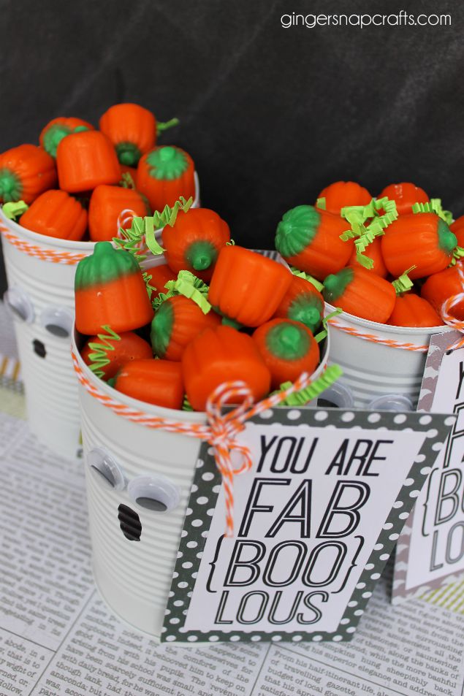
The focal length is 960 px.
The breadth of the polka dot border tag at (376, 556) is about 6 centimeters.
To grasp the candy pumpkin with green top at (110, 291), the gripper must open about 2 centimeters.
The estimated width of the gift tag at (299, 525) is 6 centimeters.
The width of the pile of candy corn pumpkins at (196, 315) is 7 centimeters.
